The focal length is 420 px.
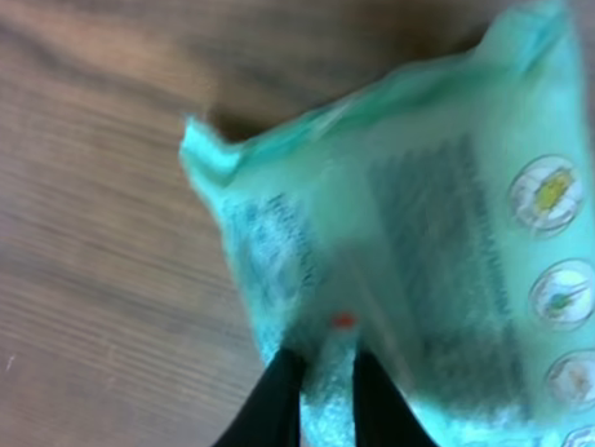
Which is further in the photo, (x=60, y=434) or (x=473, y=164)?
(x=60, y=434)

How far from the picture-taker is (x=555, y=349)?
0.278 feet

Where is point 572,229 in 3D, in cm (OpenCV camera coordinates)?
(5.6, 0.1, 7.9)

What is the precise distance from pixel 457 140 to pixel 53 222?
0.372 feet

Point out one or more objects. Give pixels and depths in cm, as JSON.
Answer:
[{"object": "green packet", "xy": [471, 247], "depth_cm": 8.1}]

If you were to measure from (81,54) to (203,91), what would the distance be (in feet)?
0.105

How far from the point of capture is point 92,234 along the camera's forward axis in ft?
0.410

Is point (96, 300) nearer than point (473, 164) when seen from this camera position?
No

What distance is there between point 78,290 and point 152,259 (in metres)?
0.031

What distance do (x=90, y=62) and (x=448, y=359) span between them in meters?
0.109

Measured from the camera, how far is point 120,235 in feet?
0.401

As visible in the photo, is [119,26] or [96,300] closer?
[119,26]

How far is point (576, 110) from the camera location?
0.077m

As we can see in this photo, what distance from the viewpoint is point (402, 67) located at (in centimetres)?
8.6

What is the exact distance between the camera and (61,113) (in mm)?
113

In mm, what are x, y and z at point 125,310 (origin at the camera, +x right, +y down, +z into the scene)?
(-52, 26, 132)

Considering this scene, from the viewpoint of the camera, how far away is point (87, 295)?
13.4 cm

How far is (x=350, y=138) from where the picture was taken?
82 mm
